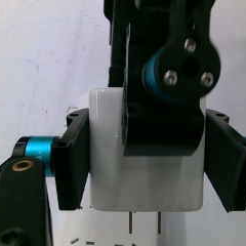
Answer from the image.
How far is the white USB charger seen at (147, 182) to the spot at pixel (144, 29) (centimetres)? 6.2 centimetres
How far is the spot at pixel (244, 151) to the spot at pixel (217, 230) (centimetres)? 16.4 centimetres
How far is the spot at pixel (232, 87) to the spot at pixel (93, 83) (centimetres)? 16.4 centimetres
How far is the spot at pixel (30, 128) to the spot at pixel (9, 180) (centimetres)? 23.5 centimetres
What depth would a depth sensor at the camera report for the white USB charger seen at (147, 182) (centimetres)? 8.6 centimetres
Could you estimate how far the spot at pixel (93, 83) is from the camera (centimetres)? 28.6 centimetres
How much farther than the spot at pixel (9, 180) is the spot at pixel (217, 230) from the camera (centimetres)? 13.5 centimetres
